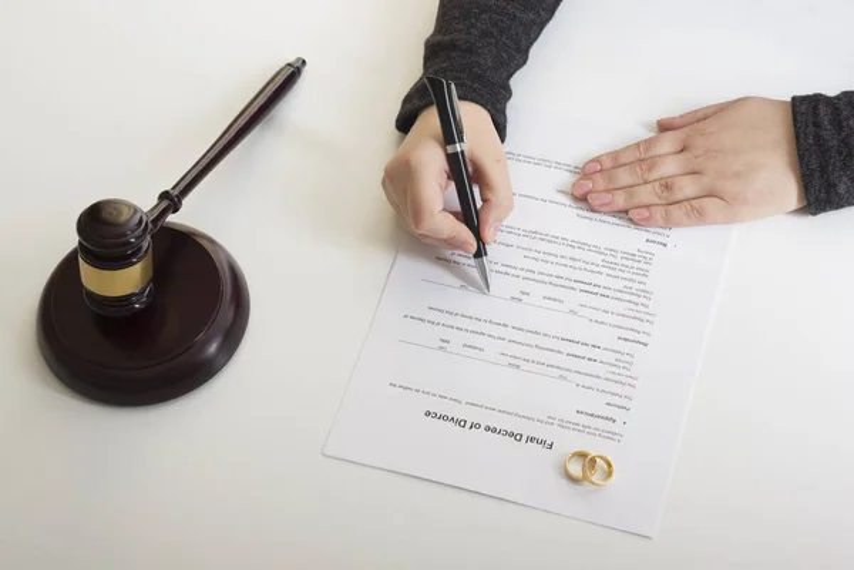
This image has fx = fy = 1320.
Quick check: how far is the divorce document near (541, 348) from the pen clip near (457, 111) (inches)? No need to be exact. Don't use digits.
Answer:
Six inches.
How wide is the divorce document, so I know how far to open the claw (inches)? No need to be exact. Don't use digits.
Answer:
Nine inches.
